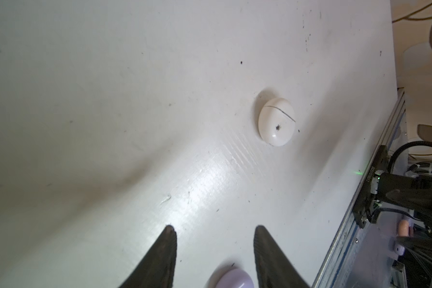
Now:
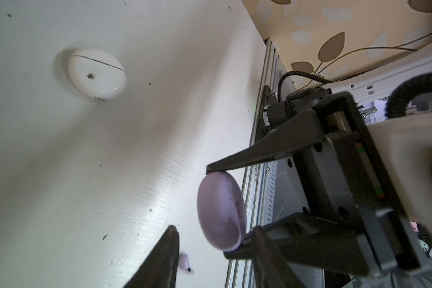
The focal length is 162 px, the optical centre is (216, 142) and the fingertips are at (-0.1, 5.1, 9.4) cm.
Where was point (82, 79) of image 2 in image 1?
[271, 129]
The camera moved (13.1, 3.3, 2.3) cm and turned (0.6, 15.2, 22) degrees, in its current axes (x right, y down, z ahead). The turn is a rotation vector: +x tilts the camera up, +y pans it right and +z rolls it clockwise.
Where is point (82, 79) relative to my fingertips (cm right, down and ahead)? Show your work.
Match in image 1: (271, 129)
Lens distortion: small
Corrected for the turn = (271, 129) rotated by (-0.6, -15.2, -22) degrees = (219, 120)
Shift in x = 219 - 82 = 137 px
Pixels from centre = 219 - 216 = 3 px
Depth = (focal length * move right - pixels from centre * move ahead) / shift = (162 * 13.1 - 3 * 2.3) / 137 = (2122.2 - 6.9) / 137 = 2115.3 / 137 = 15.4 cm
Right of the camera: about -12.7 cm
Down from the camera: about -5.6 cm
Offset = (right, down, depth) - fingertips = (-12.7, -5.6, 15.4) - (-0.1, 5.1, 9.4) = (-12.6, -10.7, 6.0) cm
Between the fingers? no
